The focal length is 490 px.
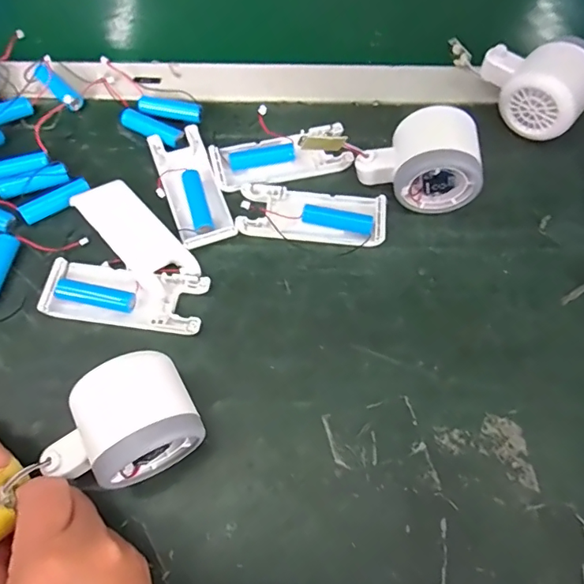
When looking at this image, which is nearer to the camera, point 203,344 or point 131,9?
point 203,344

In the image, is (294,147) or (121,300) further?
(294,147)

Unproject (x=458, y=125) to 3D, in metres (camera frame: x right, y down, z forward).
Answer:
(0.114, -0.114, 0.338)

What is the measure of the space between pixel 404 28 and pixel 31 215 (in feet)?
2.02

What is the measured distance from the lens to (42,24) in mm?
587

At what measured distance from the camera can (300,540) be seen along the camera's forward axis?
272 millimetres

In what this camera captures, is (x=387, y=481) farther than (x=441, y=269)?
No

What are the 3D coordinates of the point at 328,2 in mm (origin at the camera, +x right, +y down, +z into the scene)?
(52, -412, 699)

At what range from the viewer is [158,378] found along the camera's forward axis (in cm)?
27.3

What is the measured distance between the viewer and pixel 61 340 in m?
0.32

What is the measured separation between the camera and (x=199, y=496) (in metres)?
0.28

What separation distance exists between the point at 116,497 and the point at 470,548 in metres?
0.20

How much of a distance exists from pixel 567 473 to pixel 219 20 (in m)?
0.69

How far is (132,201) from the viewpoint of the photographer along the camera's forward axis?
0.35m

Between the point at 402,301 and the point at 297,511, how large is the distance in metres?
0.15

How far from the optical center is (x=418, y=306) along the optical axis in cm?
33.5

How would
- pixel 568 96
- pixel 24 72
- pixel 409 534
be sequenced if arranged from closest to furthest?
1. pixel 409 534
2. pixel 568 96
3. pixel 24 72

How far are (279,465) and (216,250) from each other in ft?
0.50

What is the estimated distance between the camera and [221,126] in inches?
15.43

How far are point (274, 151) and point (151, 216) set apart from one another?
10.4cm

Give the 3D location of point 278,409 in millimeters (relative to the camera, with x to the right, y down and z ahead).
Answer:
(-8, 73, 304)

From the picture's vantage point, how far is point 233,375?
31.2 cm

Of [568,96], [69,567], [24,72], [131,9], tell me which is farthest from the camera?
[131,9]
